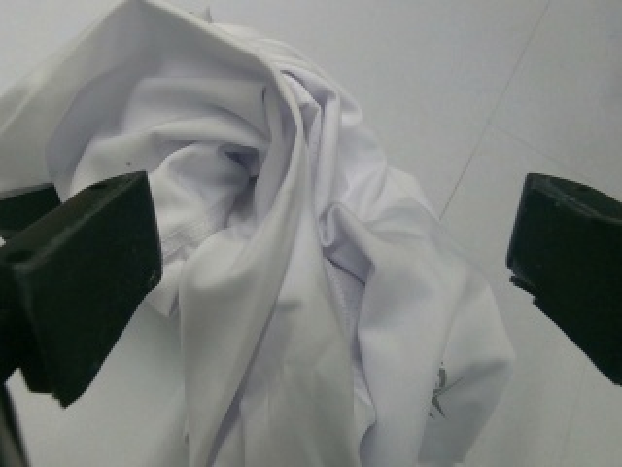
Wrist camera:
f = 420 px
distance from the white garment near 280,255 to pixel 523,320? I'd say 149 millimetres.
Estimate how far from the lens pixel 523,320 is. 206 millimetres.
Note to self: check how much farther pixel 591,18 is from the camera than the white garment near 280,255. Approximately 202 millimetres.
Give me the range from the camera to pixel 449,279. 136 millimetres.
Given pixel 315,255 and pixel 6,222, return the one closer to the camera. Closer: pixel 315,255
